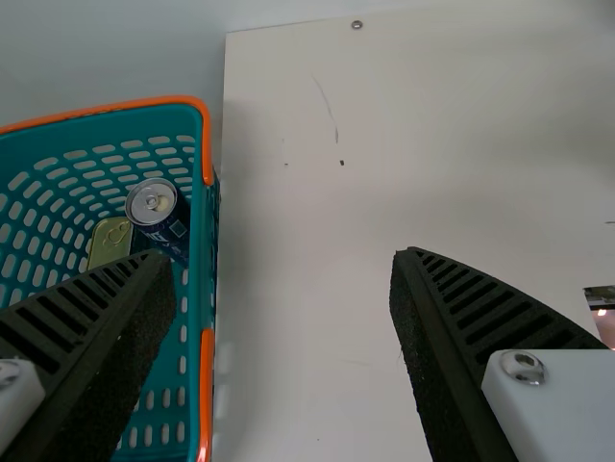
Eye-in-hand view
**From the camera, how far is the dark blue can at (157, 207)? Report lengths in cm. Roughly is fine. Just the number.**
37

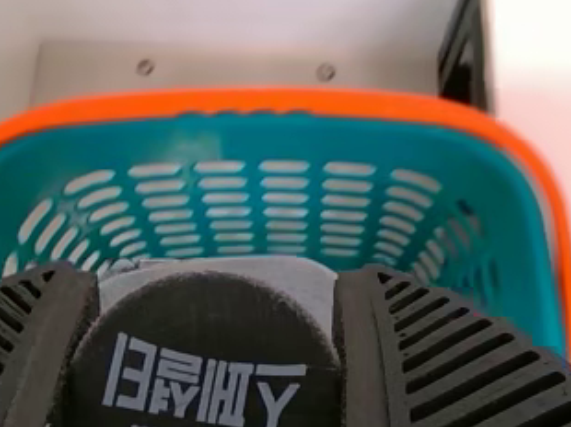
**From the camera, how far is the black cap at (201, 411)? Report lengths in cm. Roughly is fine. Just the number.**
10

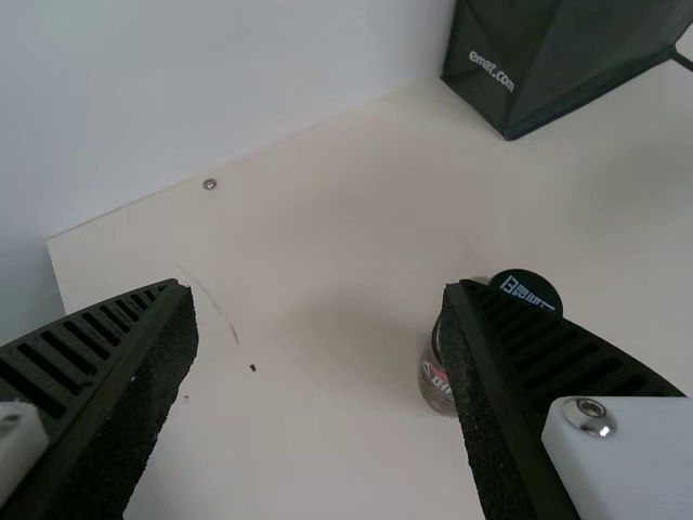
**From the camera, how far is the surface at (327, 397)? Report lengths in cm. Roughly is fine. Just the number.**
35

